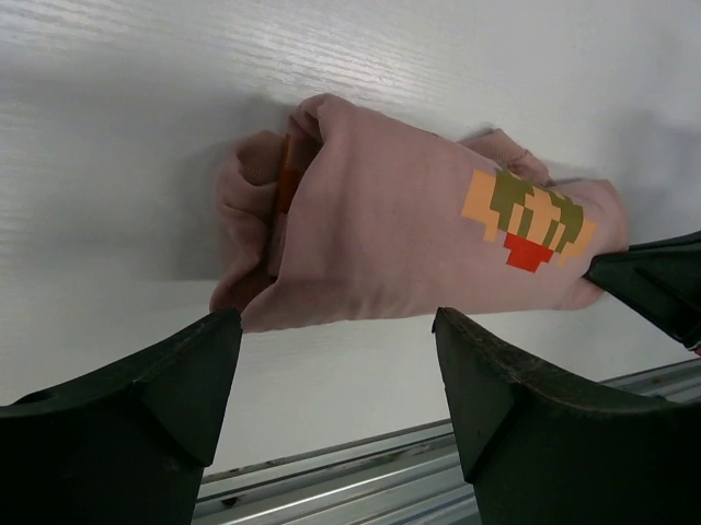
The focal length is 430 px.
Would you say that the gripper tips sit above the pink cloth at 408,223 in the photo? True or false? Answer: False
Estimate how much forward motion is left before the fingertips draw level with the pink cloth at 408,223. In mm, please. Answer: 41 millimeters
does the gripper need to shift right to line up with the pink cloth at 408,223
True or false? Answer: True
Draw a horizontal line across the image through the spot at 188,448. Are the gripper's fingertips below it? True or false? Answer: False
